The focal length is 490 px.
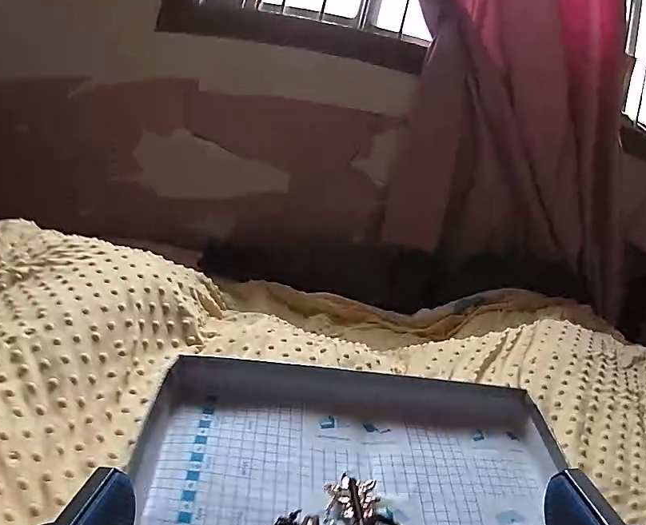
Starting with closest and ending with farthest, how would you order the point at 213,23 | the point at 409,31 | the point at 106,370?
1. the point at 106,370
2. the point at 213,23
3. the point at 409,31

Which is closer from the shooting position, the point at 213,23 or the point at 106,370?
the point at 106,370

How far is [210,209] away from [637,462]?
3.402ft

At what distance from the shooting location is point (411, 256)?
114.9 centimetres

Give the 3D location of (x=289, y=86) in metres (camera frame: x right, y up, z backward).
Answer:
(-0.080, 0.421, -1.121)

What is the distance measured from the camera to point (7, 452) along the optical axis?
0.938ft

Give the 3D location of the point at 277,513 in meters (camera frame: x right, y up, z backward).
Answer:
(-0.034, -0.180, -0.322)

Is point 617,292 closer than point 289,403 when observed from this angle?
No

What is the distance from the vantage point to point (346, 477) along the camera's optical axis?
36.3 cm

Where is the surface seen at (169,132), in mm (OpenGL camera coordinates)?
(-369, 322, -1125)

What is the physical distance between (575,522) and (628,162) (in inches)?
56.61

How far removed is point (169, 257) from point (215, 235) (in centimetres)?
15.8

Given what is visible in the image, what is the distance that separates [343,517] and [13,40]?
1.331 metres

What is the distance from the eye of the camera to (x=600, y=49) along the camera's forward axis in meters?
0.959

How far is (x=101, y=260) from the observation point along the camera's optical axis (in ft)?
1.788

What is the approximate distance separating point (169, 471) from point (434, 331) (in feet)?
2.243

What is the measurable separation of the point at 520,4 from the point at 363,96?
458 millimetres

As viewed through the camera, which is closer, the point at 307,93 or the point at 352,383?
the point at 352,383

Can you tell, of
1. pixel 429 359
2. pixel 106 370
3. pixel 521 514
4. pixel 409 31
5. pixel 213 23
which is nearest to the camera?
pixel 521 514

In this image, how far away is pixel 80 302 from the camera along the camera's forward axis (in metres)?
0.460

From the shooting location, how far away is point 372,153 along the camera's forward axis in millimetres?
1173

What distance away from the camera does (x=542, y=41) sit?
3.271ft

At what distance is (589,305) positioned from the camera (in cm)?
110.1
